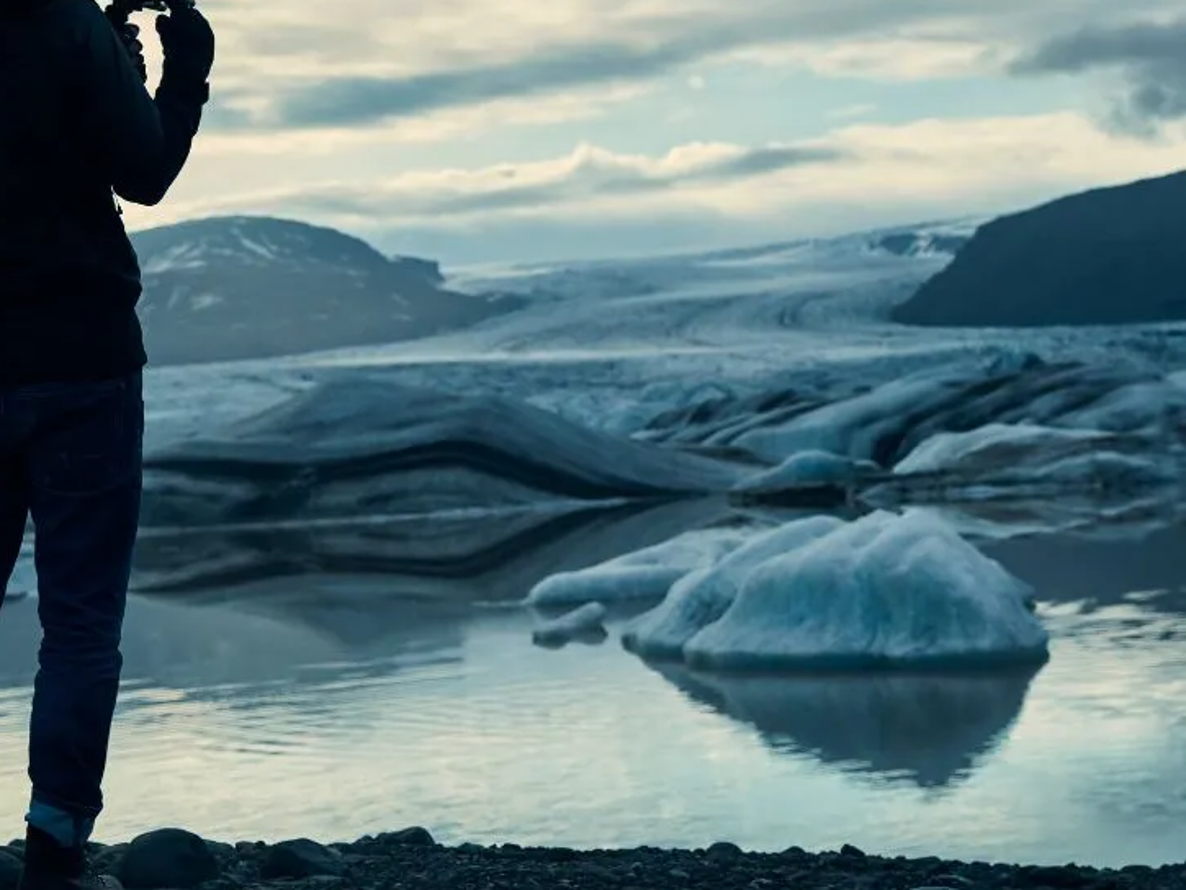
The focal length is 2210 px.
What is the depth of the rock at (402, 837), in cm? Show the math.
Endpoints: (375, 837), (434, 839)
Physical span ≈ 12.1 cm
Apparent span = sqrt((434 - 375)^2 + (839 - 837)^2) = 59 px
Depth = focal length * physical span / apparent span = 2210 * 12.1 / 59 = 453.2 cm
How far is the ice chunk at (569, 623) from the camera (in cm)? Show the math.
Endpoints: (533, 630), (606, 620)
Physical span ≈ 30.3 cm
Apparent span = sqrt((606 - 533)^2 + (630 - 620)^2) = 74 px
Depth = focal length * physical span / apparent span = 2210 * 30.3 / 74 = 904.9 cm
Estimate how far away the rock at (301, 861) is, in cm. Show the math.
Endpoints: (259, 862), (340, 855)
Physical span ≈ 14.7 cm
Apparent span = sqrt((340 - 259)^2 + (862 - 855)^2) = 81 px
Depth = focal length * physical span / apparent span = 2210 * 14.7 / 81 = 401.1 cm
